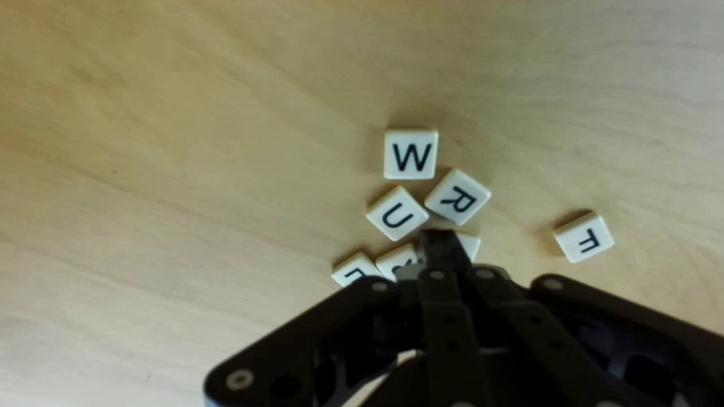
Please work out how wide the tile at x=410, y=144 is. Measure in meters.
Probably around 0.018 meters.
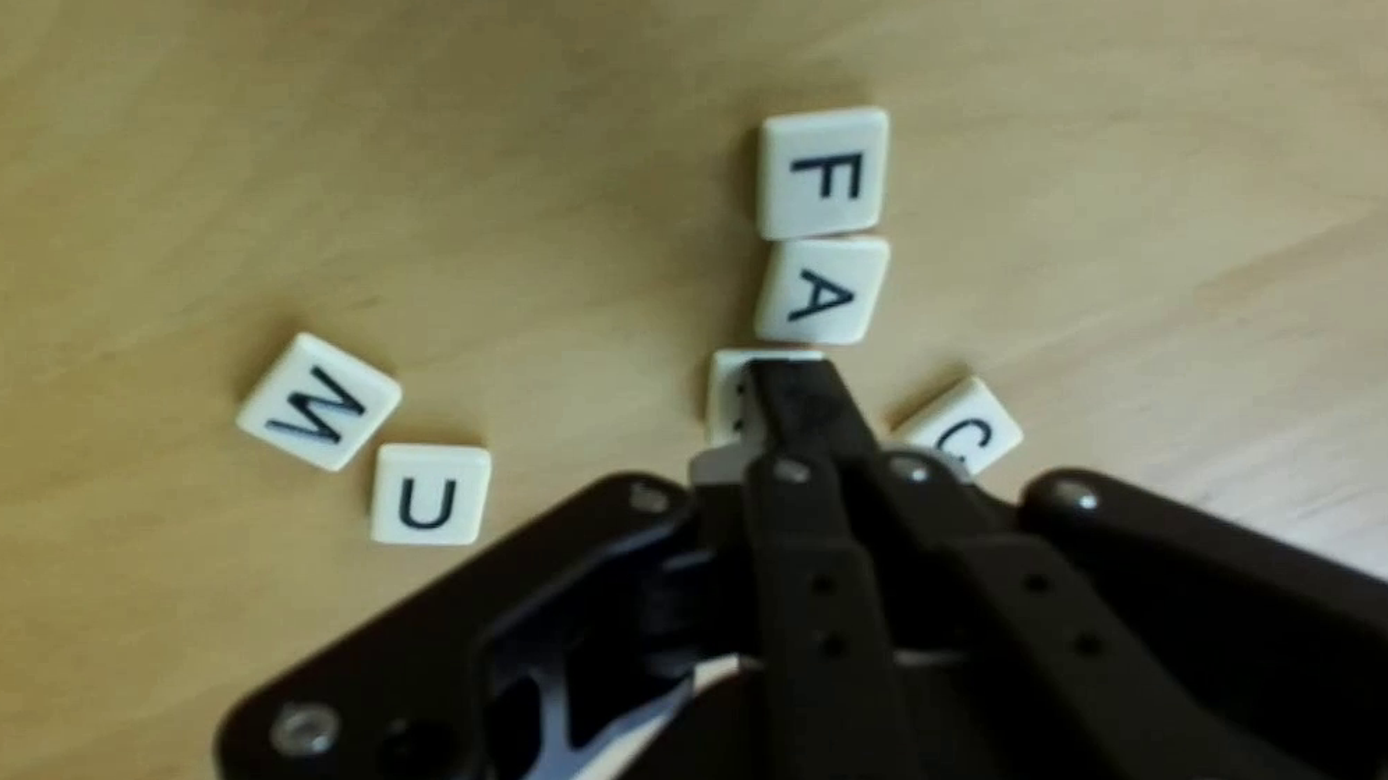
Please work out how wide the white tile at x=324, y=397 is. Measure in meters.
Probably around 0.019 meters.
